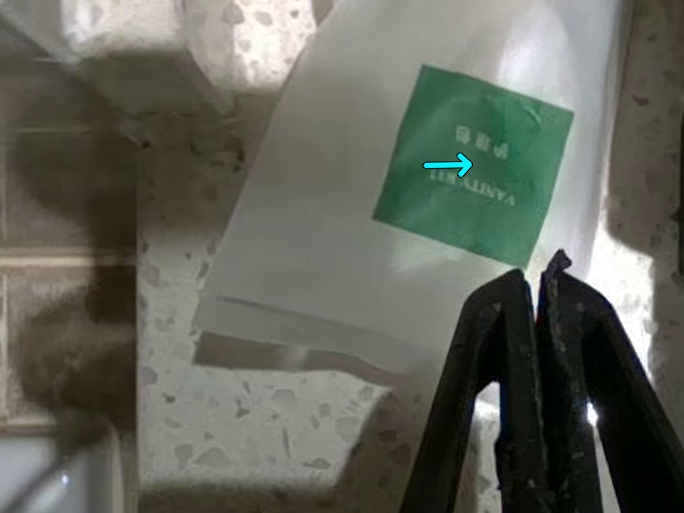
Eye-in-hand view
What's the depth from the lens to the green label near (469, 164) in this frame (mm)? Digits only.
165
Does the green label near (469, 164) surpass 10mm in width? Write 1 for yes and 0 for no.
1
